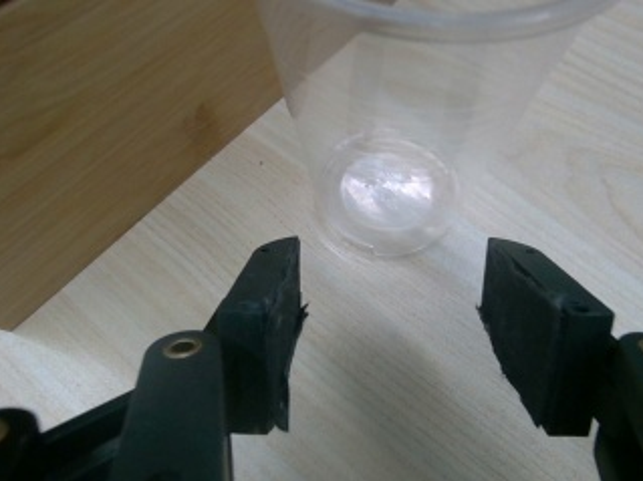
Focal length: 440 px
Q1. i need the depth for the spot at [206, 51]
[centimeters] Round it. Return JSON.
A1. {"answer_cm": 13}

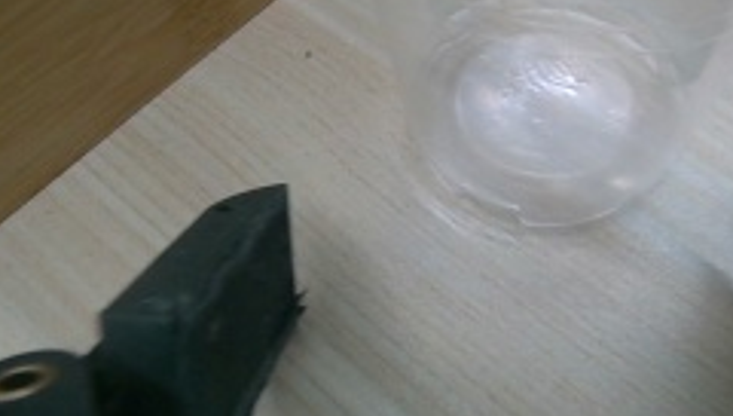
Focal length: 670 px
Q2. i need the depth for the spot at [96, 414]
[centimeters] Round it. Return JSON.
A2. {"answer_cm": 6}

